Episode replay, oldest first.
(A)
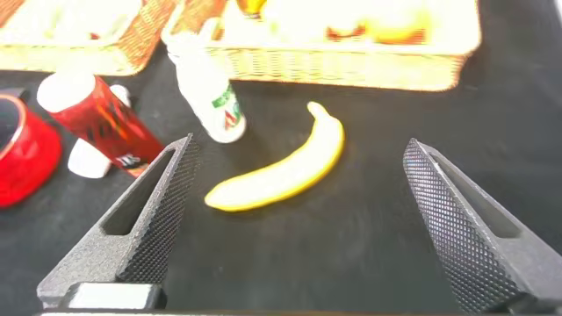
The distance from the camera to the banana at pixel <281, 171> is 0.315 m.
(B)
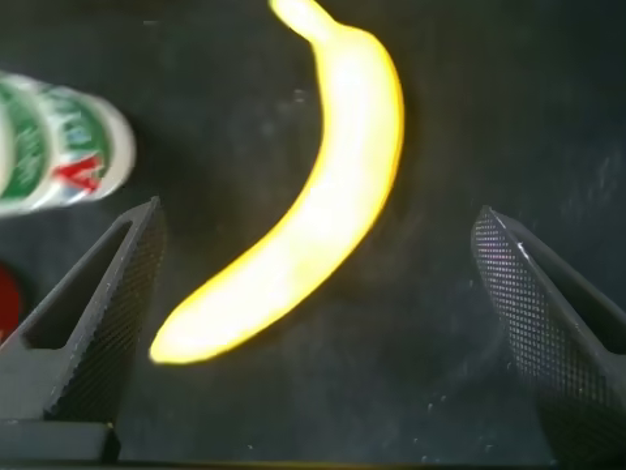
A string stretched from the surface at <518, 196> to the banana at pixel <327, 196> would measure 0.089 m.
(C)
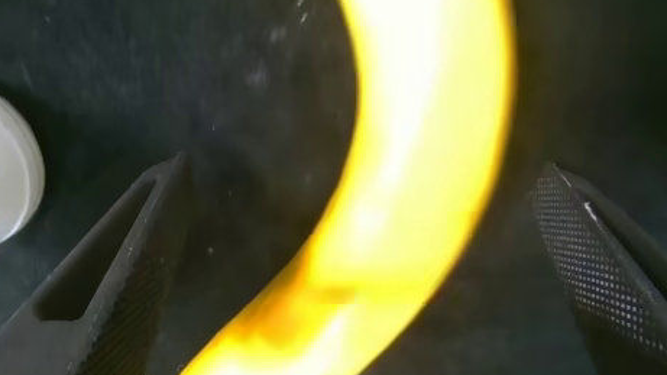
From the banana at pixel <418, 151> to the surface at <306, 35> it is 0.042 m.
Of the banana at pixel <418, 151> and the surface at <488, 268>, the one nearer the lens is the banana at pixel <418, 151>.
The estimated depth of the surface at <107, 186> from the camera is 0.139 m.
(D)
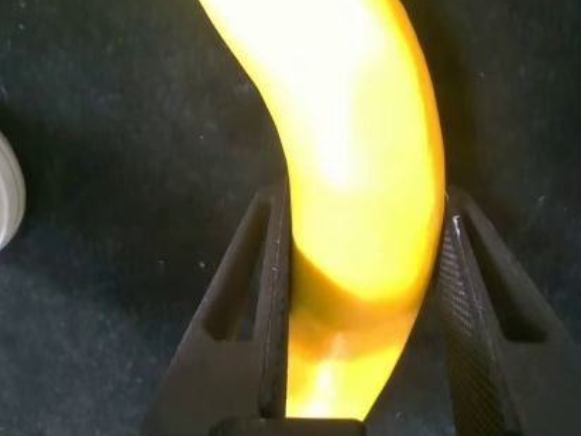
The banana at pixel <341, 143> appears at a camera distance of 0.095 m.
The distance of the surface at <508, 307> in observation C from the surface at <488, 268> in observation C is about 0.015 m.
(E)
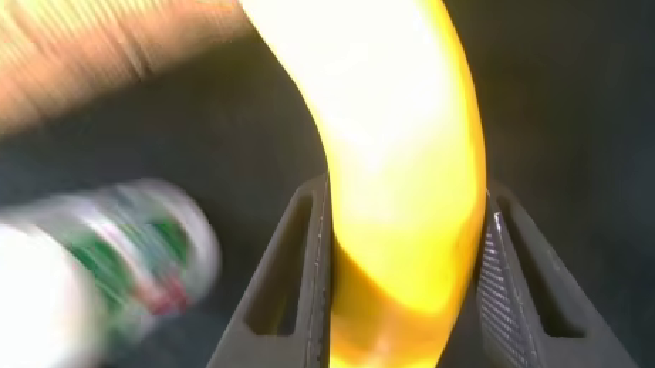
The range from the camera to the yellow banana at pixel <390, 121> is 0.096 m.
